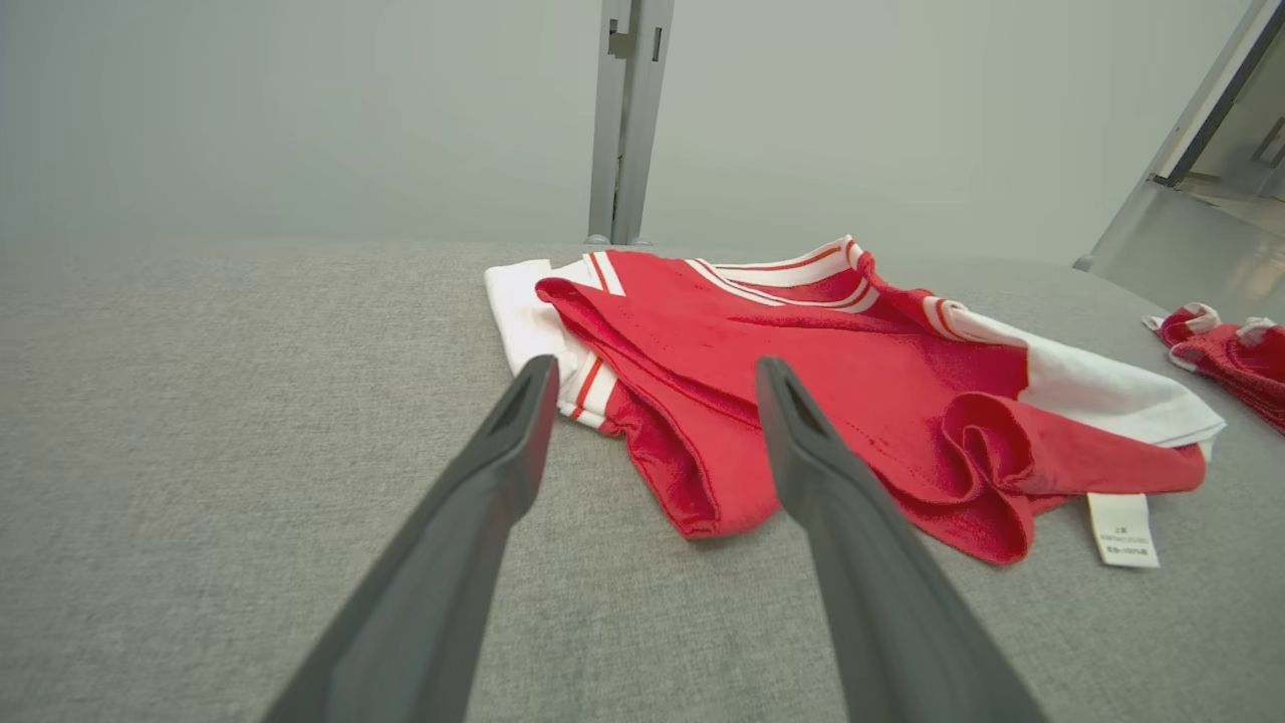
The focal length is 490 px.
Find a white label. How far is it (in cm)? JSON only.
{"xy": [1117, 510], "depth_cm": 20.9}
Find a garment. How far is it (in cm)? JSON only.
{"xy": [997, 423], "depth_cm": 20.7}
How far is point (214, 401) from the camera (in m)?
0.204
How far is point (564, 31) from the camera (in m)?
0.527
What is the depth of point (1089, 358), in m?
0.228
